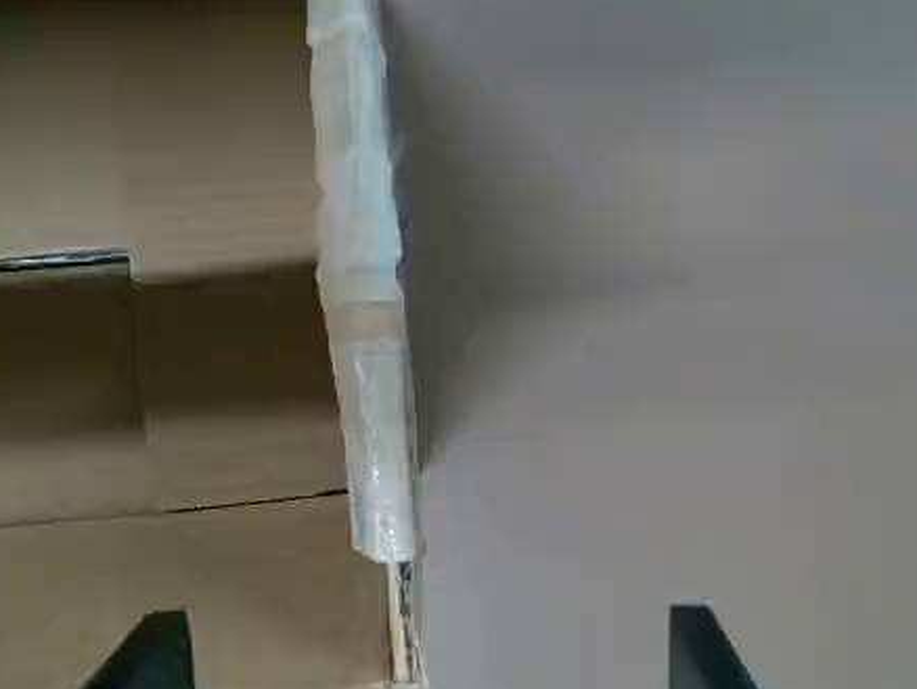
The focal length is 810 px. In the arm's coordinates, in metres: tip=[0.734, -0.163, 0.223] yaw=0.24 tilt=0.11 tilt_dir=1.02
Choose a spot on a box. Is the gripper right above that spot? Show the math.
Box: pixel (109, 365)
Going straight down, the gripper lands at: (429, 433)
Gap right in the picture ≈ -0.140 m
Gap up in the picture ≈ 0.033 m
Picture right, in the arm's axes = (cos(yaw), sin(yaw)) = (cos(0.24), sin(0.24)) = (0.971, 0.238)
Picture up, in the arm's axes = (-sin(yaw), cos(yaw)) = (-0.238, 0.971)
Move = gap right * picture right + gap up * picture up = -0.140 * (0.971, 0.238) + 0.033 * (-0.238, 0.971) = (-0.144, -0.001) m
New position = tip + move = (0.734, -0.163) + (-0.144, -0.001) = (0.590, -0.164) m
Distance to move = sqrt((-0.144)^2 + (-0.001)^2) = 0.144 m
Lined up (within 0.02 m)? 0.144 >= 0.02, so no
